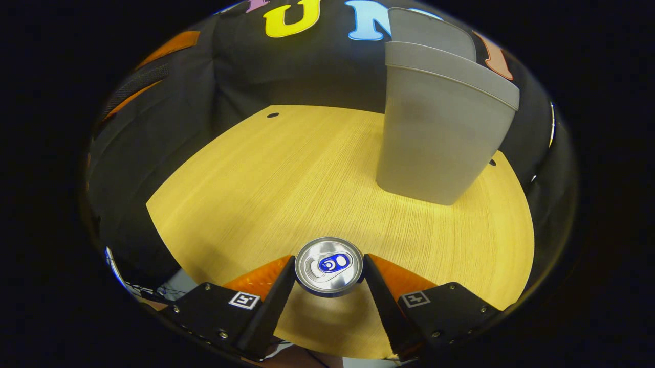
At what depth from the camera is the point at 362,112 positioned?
556 mm

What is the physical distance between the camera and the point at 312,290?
0.362 feet

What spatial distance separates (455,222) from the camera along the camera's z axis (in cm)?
23.2

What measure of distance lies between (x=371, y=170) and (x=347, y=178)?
5.9 centimetres

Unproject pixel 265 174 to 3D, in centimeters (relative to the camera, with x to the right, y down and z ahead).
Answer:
(-14.1, -3.6, 33.9)

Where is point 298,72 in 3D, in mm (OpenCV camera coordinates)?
(-129, -541, 496)

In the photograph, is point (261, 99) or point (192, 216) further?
point (261, 99)

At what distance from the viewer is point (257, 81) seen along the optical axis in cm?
55.7

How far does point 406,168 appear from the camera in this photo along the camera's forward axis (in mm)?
238

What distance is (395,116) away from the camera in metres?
0.184

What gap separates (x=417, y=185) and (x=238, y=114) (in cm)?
91.9

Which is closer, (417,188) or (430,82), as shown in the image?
(430,82)

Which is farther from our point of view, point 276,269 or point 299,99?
point 299,99

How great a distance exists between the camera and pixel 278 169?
1.139 ft

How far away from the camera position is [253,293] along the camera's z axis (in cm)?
7.6

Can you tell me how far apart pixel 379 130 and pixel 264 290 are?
1.626ft

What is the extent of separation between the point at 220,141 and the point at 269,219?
0.442 meters
